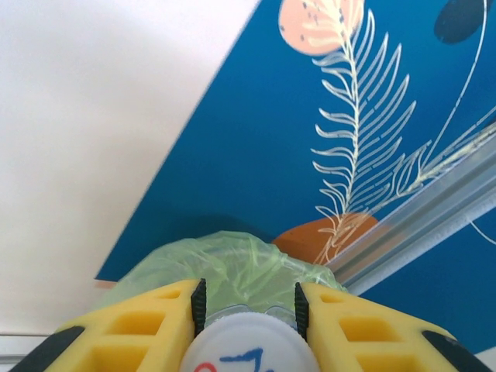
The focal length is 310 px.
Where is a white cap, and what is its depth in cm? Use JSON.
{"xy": [245, 341], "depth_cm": 6.7}
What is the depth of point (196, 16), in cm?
15.7
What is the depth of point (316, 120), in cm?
22.1
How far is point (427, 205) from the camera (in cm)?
31.3
